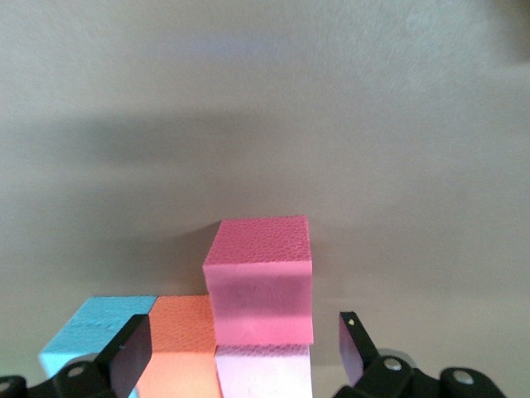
tool tip to the pink block at [257, 269], distance please
1.0 in
In the end effector's frame, what displacement reaches the orange block at [180, 371]?
left: 1.8 in, down: 2.3 in and forward: 1.6 in
